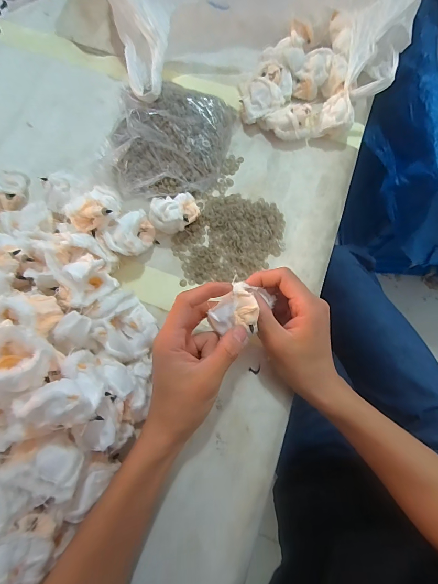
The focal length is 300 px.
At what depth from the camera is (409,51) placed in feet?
2.301

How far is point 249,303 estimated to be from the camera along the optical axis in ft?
0.925

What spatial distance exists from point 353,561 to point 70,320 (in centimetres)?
35.8

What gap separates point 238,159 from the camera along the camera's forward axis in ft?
1.357

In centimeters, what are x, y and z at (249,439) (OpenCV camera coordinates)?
(3.1, 15.4, 31.2)

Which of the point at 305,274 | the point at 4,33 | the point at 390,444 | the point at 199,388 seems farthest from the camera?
the point at 4,33

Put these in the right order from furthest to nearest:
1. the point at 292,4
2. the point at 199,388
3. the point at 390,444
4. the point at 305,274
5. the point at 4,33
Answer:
the point at 4,33 → the point at 292,4 → the point at 305,274 → the point at 390,444 → the point at 199,388

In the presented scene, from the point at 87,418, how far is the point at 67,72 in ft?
1.674

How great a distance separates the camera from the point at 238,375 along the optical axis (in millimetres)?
335

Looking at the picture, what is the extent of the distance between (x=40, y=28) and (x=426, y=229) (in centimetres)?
87.7

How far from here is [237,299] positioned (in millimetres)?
289

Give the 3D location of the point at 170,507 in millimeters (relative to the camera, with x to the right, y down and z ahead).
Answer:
(-49, 217, 301)

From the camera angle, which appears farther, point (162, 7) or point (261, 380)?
point (162, 7)

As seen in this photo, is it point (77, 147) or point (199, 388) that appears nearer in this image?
point (199, 388)

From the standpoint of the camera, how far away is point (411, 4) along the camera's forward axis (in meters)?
0.390

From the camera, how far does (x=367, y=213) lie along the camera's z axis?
0.902 meters

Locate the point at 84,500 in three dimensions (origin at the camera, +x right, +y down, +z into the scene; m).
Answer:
(-0.122, 0.189, 0.271)

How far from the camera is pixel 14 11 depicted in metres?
0.494

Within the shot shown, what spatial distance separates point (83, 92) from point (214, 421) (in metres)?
0.507

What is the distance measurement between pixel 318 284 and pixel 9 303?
32.4cm

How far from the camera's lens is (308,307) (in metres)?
0.277

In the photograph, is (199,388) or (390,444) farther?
(390,444)

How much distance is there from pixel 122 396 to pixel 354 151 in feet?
1.406
